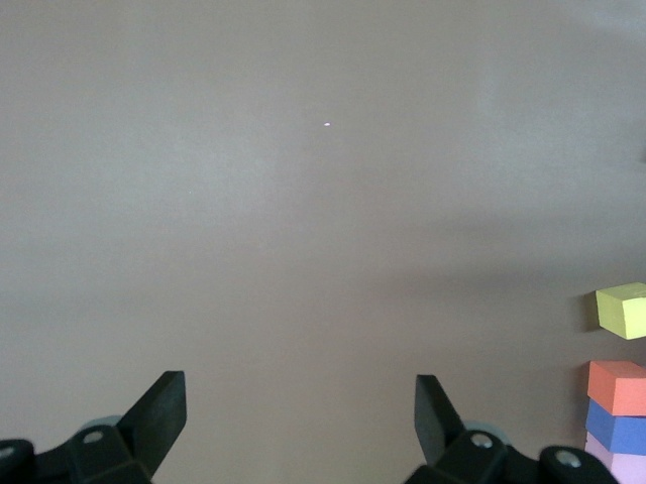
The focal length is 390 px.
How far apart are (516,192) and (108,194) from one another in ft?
2.06

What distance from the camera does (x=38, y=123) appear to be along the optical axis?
597mm

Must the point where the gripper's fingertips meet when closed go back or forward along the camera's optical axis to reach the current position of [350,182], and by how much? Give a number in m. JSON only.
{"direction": "forward", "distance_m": 0.431}

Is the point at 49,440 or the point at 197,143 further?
the point at 49,440

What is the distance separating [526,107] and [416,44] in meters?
0.19

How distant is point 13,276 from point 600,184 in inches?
36.80

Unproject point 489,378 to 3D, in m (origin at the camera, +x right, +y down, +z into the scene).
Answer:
(0.264, 0.215, 0.632)

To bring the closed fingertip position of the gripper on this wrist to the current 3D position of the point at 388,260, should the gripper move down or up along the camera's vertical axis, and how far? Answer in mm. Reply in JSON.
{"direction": "up", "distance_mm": 40}

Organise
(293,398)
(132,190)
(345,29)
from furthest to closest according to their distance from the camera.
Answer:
(293,398) > (132,190) > (345,29)

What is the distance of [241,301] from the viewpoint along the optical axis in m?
0.63

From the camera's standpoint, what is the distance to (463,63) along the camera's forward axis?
1.862 feet

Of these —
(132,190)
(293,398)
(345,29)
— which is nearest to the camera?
(345,29)

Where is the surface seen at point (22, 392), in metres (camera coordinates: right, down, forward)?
(-0.514, 0.248, 0.658)

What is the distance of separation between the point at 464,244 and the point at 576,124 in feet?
0.79

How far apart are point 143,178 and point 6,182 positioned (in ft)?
0.72

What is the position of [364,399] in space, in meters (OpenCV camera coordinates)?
(0.064, 0.253, 0.642)

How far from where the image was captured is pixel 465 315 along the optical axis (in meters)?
0.62

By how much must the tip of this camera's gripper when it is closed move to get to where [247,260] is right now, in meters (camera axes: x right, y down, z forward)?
(-0.113, -0.040, 0.452)

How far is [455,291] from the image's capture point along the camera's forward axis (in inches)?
24.16

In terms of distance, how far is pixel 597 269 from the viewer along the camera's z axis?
0.60 metres

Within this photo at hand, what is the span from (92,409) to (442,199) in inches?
26.60

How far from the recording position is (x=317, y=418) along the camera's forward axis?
64.9 cm

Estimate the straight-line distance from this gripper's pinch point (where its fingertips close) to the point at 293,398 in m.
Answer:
0.52

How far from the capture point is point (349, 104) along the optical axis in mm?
580

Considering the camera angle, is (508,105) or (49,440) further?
(49,440)

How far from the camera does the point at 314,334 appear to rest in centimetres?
63.0
